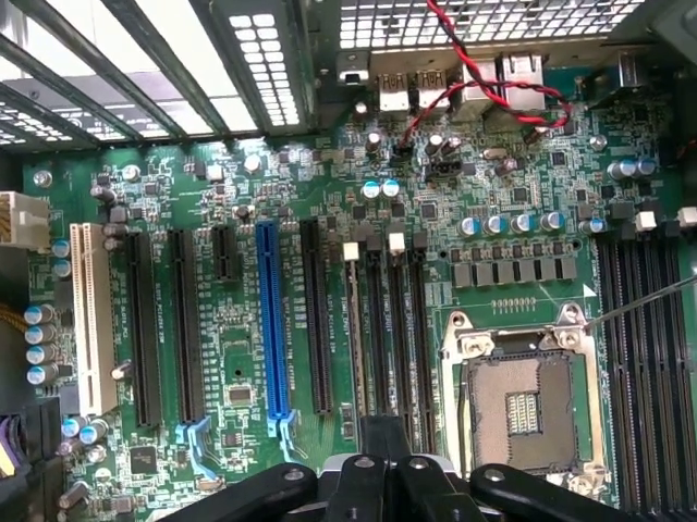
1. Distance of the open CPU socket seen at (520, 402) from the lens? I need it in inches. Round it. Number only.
8
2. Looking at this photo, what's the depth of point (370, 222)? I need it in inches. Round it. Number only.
8
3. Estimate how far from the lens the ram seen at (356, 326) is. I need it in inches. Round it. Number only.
8
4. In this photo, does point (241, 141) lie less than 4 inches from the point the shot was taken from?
No
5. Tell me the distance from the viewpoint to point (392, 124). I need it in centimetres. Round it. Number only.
21
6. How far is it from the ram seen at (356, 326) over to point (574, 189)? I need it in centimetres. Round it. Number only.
13
